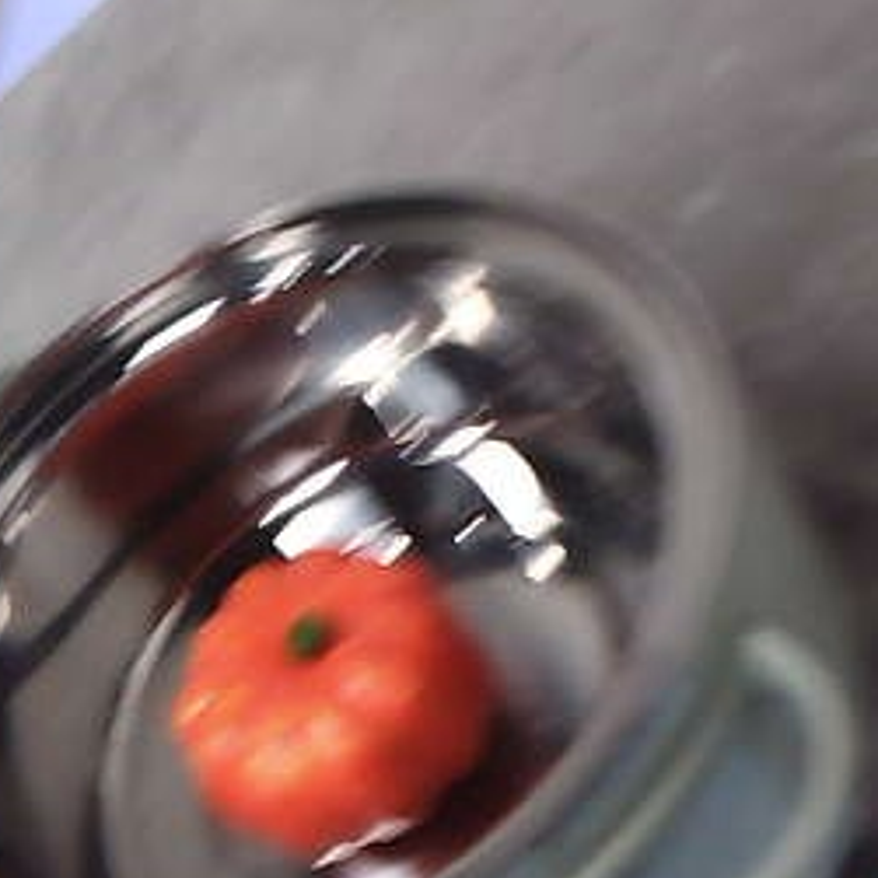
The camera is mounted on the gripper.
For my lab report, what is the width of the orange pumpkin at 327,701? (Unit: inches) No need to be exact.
3 in
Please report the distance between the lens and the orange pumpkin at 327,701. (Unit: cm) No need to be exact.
38 cm
